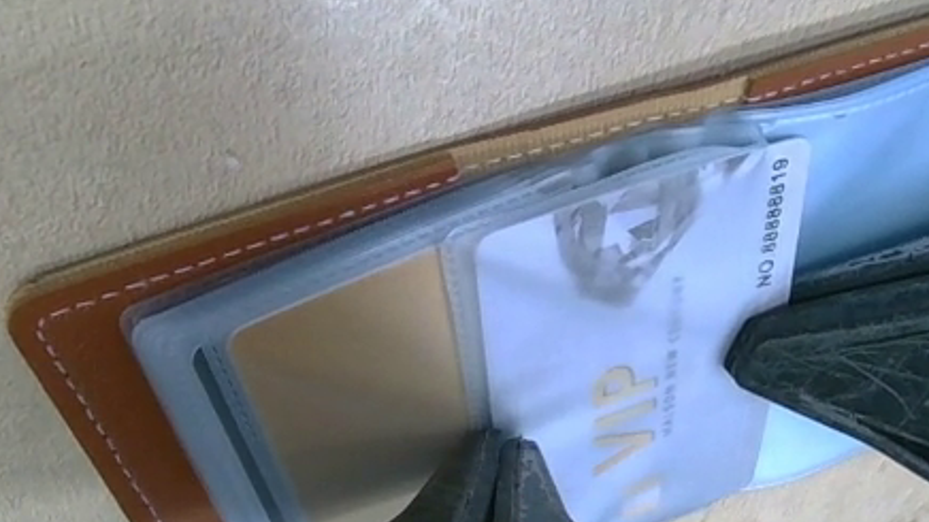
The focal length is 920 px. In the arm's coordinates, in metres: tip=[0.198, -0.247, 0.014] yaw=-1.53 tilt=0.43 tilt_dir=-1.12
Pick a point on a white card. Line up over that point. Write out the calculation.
White card: pixel (623, 282)
Where the gripper would land: (473, 405)
Offset right in the picture ~ 0.022 m
Offset up in the picture ~ 0.026 m
Picture right, in the arm's axes = (cos(yaw), sin(yaw)) = (cos(-1.53), sin(-1.53)) = (0.041, -0.999)
Picture up, in the arm's axes = (-sin(yaw), cos(yaw)) = (0.999, 0.041)
Move = offset right * picture right + offset up * picture up = 0.022 * (0.041, -0.999) + 0.026 * (0.999, 0.041) = (0.027, -0.021) m
New position = tip + move = (0.198, -0.247) + (0.027, -0.021) = (0.225, -0.268) m
Length of the move = sqrt(0.027**2 + (-0.021)**2) = 0.034 m
Lined up before moving (within 0.02 m)? 0.034 >= 0.02, so no
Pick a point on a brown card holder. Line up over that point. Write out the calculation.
Brown card holder: pixel (64, 314)
Where the gripper would land: (473, 405)
Offset right in the picture ~ -0.053 m
Offset up in the picture ~ 0.040 m
Picture right, in the arm's axes = (cos(yaw), sin(yaw)) = (cos(-1.53), sin(-1.53)) = (0.041, -0.999)
Picture up, in the arm's axes = (-sin(yaw), cos(yaw)) = (0.999, 0.041)
Move = offset right * picture right + offset up * picture up = -0.053 * (0.041, -0.999) + 0.040 * (0.999, 0.041) = (0.038, 0.055) m
New position = tip + move = (0.198, -0.247) + (0.038, 0.055) = (0.236, -0.192) m
Length of the move = sqrt(0.038**2 + 0.055**2) = 0.067 m
Lined up before moving (within 0.02 m)? 0.067 >= 0.02, so no
